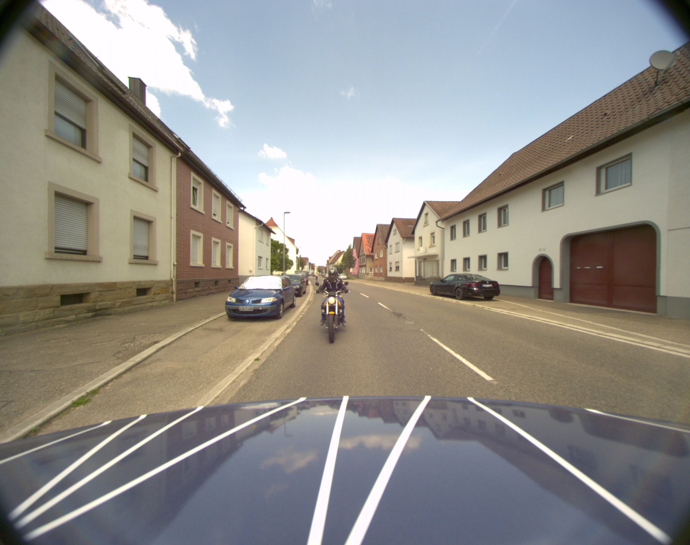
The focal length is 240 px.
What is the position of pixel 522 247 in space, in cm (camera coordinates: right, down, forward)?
(939, -149, 1289)

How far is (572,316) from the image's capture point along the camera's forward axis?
27.6 ft

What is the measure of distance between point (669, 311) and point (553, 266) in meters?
4.18

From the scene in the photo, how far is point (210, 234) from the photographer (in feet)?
47.7

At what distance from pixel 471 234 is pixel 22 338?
20.7 metres

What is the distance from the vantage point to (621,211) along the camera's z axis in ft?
27.6

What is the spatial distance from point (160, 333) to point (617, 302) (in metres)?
14.9

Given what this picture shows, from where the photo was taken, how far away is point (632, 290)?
8.42 meters

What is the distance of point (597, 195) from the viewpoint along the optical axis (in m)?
9.24

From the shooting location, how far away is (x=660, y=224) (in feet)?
24.3

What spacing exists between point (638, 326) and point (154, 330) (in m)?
13.2

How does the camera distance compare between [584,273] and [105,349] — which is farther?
[584,273]

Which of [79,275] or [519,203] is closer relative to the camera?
[79,275]

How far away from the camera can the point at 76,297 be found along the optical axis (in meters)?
6.49

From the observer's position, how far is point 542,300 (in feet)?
39.3

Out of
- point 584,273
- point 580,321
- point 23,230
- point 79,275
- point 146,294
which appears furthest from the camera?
point 584,273

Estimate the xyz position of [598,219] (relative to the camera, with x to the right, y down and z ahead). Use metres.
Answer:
(9.53, -2.11, 9.18)

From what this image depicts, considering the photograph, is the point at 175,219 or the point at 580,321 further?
the point at 175,219

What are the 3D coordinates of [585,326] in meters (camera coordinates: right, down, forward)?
(6.75, 1.44, 6.84)

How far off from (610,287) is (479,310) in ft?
15.1

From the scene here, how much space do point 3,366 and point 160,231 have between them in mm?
7169

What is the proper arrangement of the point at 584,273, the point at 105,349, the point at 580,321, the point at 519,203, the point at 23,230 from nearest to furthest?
the point at 105,349
the point at 23,230
the point at 580,321
the point at 584,273
the point at 519,203

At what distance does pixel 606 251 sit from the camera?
925 cm
